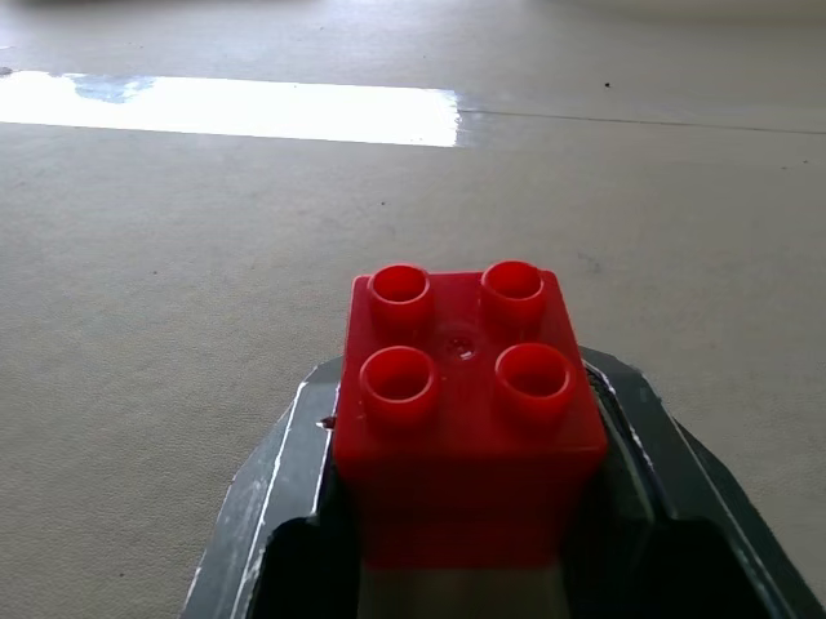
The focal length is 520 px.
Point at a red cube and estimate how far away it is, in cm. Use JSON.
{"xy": [469, 437], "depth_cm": 6.1}
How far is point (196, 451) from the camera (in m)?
0.098
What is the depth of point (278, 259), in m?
0.141
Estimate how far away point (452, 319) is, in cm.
7.4
